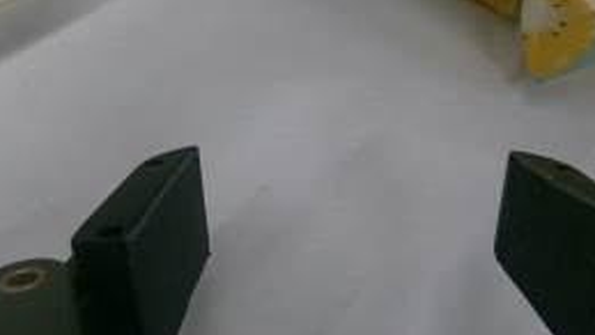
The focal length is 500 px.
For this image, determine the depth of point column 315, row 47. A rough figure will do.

16cm.

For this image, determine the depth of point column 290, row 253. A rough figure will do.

13cm.

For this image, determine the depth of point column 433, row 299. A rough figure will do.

13cm.

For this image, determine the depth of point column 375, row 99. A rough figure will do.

16cm.

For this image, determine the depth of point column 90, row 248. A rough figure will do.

7cm.

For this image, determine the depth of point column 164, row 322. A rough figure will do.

8cm.

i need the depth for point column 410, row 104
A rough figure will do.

16cm.

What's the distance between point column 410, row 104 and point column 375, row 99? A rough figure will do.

1cm.

